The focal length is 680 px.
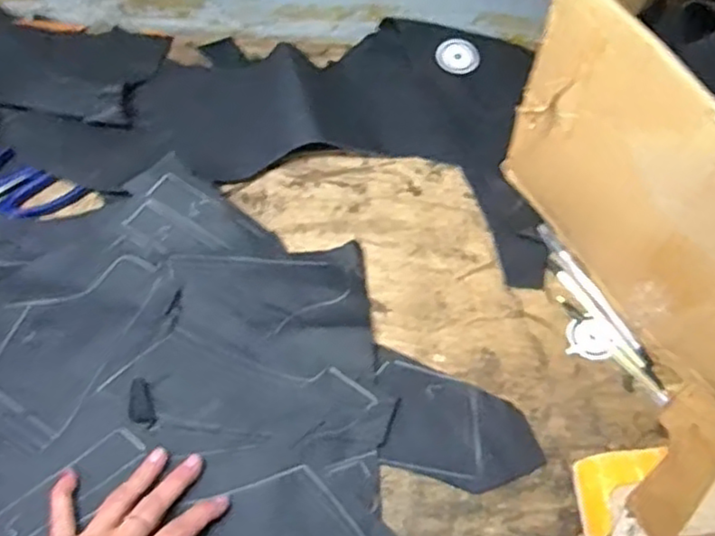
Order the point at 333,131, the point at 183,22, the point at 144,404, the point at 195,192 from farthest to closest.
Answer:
the point at 183,22, the point at 333,131, the point at 195,192, the point at 144,404

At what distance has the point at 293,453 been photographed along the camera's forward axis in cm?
49.3

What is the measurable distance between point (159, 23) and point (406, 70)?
263 mm

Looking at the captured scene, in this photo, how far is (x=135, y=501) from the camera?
0.457 meters

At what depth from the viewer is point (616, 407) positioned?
52.5 centimetres

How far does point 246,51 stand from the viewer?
2.276 feet

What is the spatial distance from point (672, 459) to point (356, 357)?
0.237 m

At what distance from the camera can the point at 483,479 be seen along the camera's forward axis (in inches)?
19.41

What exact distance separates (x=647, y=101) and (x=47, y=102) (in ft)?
1.678

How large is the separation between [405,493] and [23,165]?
428mm

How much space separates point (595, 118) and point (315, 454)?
0.307 metres

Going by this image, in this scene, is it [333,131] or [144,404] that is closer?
[144,404]

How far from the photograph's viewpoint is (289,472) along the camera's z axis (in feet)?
1.597

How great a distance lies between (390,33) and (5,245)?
0.412m

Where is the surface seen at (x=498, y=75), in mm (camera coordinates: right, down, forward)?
(145, -198, 688)

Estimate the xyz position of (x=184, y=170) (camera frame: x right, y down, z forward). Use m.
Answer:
(-0.147, -0.084, 0.585)

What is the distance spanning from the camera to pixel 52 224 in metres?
0.584

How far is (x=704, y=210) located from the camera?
0.400 m

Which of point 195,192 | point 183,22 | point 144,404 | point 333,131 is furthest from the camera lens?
point 183,22

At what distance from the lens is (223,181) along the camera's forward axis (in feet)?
1.964

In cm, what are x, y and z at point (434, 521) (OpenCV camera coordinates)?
(5.4, 17.8, 47.8)

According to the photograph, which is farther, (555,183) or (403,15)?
(403,15)

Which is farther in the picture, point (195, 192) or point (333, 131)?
point (333, 131)
